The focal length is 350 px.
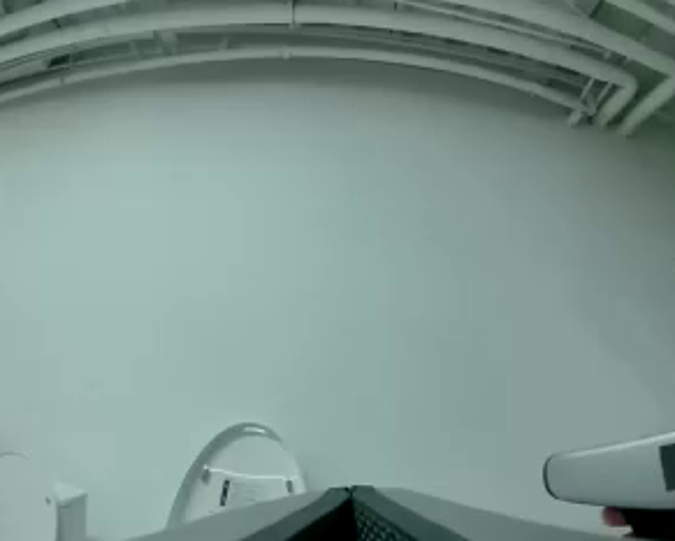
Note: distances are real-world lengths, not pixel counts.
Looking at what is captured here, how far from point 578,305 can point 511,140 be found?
805mm

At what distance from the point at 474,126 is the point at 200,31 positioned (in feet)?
4.414

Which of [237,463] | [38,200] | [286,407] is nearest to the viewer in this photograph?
[237,463]

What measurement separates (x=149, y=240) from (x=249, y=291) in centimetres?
48.5

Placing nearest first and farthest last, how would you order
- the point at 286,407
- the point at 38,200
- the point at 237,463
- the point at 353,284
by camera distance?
the point at 237,463 → the point at 286,407 → the point at 353,284 → the point at 38,200

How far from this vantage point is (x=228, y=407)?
1.106m

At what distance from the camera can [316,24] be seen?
1.448 meters

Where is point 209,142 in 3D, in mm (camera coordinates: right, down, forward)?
(-558, -572, 1482)

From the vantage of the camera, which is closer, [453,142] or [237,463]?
[237,463]

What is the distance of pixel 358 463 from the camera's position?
1045 mm

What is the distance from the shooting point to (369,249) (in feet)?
4.291

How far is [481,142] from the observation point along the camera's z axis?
59.02 inches

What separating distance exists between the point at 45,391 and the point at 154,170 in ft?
3.378

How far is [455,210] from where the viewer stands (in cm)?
137.3

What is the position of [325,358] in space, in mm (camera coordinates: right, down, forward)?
(-40, 300, 1167)

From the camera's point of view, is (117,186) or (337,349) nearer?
(337,349)

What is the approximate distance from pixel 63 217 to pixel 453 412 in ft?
5.986

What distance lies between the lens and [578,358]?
1171mm

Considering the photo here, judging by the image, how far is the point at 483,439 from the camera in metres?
1.070

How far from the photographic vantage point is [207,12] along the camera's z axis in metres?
1.285

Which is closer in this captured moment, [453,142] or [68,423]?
[68,423]

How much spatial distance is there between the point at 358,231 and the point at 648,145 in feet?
5.867

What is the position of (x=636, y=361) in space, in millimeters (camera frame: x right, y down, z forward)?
(1255, 344, 1166)
